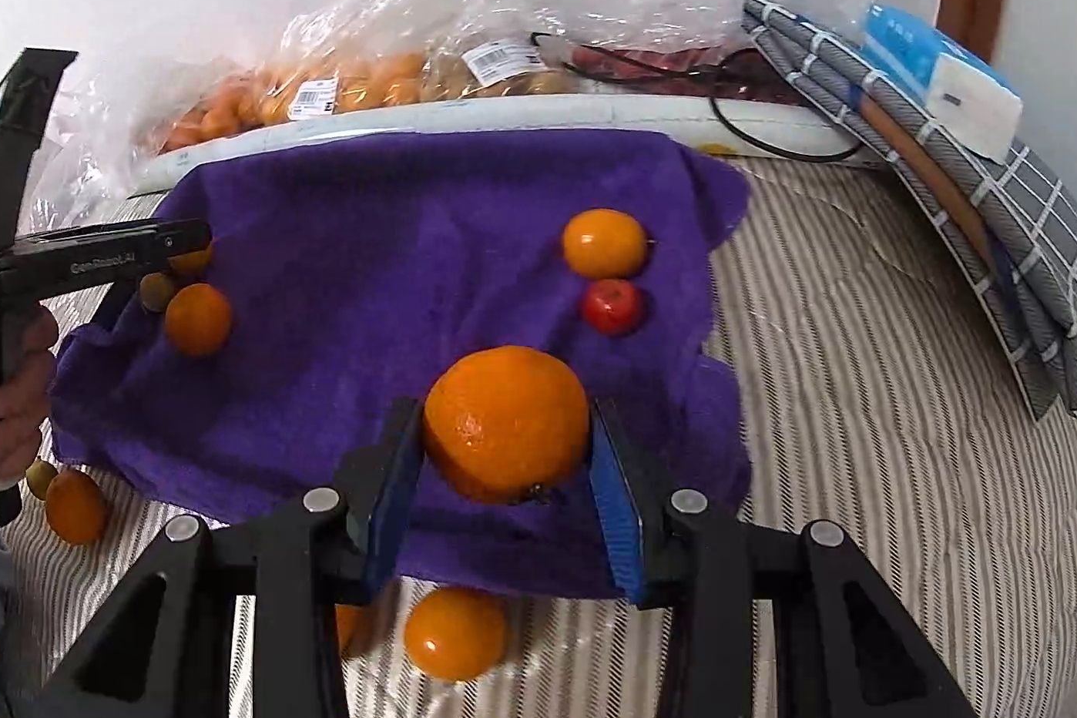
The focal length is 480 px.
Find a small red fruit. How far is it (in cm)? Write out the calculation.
Pixel: (613, 306)
Opposite edges: (579, 308), (645, 308)
Apparent size = 645 - 579 = 66 px
True size: about 2.7 cm
Distance from the camera = focal length * true size / apparent size = 480 * 2.7 / 66 = 19.6 cm
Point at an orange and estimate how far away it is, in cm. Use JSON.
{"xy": [454, 632], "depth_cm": 11.1}
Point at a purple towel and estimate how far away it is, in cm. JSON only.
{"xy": [373, 322], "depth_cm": 21.7}
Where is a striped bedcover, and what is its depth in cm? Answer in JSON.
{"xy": [866, 445], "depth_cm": 14.5}
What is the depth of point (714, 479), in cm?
12.3
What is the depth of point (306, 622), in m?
0.05
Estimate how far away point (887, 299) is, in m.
0.18
